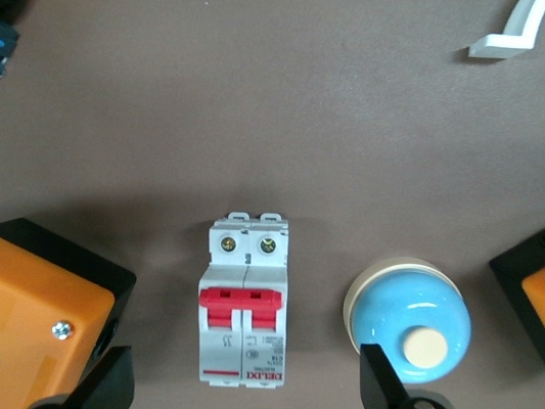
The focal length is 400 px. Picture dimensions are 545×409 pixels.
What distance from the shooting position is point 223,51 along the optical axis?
205mm

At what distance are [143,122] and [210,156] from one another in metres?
0.04

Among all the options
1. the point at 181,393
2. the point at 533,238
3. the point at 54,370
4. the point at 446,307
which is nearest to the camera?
the point at 54,370

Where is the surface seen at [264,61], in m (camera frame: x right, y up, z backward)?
(-0.004, 0.074, -0.205)

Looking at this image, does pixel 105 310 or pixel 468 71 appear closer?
pixel 105 310

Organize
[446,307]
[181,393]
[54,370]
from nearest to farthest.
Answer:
1. [54,370]
2. [446,307]
3. [181,393]

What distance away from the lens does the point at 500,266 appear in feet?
0.68

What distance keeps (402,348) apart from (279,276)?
70 mm

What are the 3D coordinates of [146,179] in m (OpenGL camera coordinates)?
(-0.069, 0.014, -0.216)

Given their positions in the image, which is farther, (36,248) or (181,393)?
(181,393)

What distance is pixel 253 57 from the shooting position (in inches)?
8.09

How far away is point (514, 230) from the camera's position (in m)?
0.21

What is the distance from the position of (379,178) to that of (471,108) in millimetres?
59

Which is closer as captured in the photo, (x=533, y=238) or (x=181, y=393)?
(x=533, y=238)

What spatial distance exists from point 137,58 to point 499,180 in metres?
0.20

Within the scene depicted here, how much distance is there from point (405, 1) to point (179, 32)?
0.12 metres

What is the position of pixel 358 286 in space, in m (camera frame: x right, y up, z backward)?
(0.046, -0.044, -0.210)

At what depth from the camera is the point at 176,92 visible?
0.21 meters

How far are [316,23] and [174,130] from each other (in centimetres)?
9.2

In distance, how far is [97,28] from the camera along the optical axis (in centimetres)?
20.6

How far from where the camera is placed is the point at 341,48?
20.3 centimetres

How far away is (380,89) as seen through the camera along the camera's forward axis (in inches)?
8.08

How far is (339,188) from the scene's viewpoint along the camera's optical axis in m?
0.21
